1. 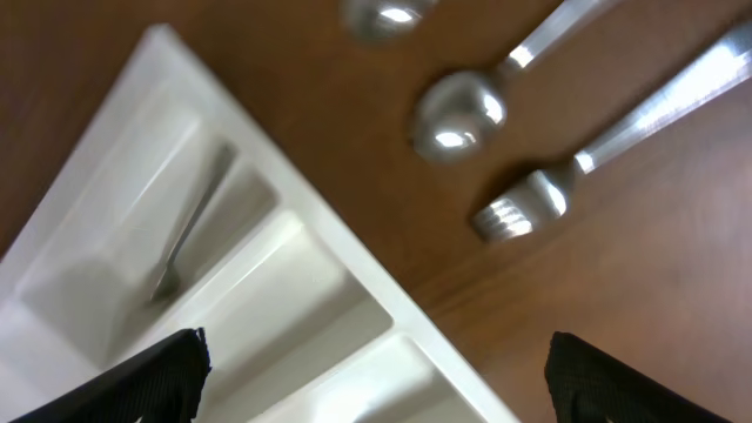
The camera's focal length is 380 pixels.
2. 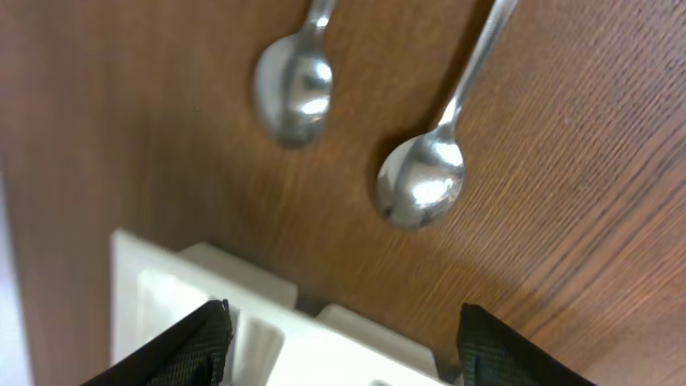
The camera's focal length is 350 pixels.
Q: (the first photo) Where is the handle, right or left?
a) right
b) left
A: a
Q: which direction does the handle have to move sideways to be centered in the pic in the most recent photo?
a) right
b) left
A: b
